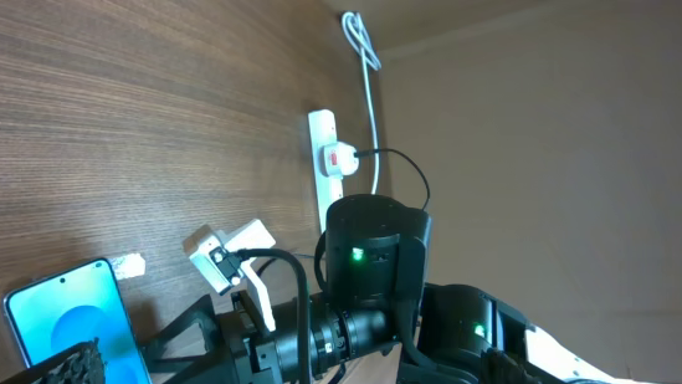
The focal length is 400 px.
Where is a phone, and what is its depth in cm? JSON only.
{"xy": [66, 311], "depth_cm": 26.4}
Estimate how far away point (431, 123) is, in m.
0.939
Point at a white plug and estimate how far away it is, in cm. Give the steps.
Position in the image: (342, 163)
Edges: (338, 141), (342, 177)
Apparent size = √((342 − 338)² + (177 − 141)²) = 36 px
True size ≈ 5.3 cm
Depth = focal length × true size ÷ apparent size = 400 × 5.3 ÷ 36 = 58.9 cm
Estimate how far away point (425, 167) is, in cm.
95.5
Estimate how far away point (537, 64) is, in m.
0.826
